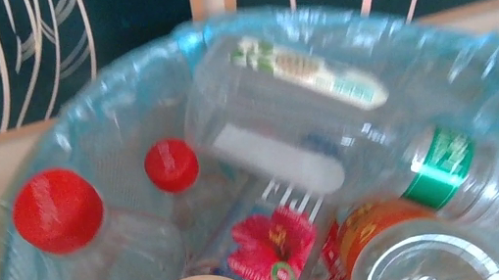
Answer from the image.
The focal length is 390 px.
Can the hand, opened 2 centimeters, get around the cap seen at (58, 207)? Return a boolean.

false

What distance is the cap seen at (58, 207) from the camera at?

Somewhere near 0.135 meters.

